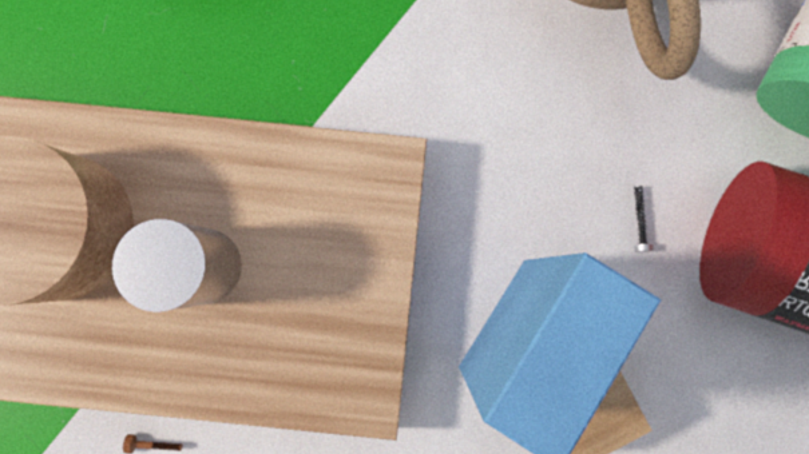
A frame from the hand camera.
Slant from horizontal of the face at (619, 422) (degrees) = 0
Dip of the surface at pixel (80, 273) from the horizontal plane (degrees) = 90
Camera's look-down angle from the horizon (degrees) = 86
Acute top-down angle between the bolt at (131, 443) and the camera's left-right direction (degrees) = 4
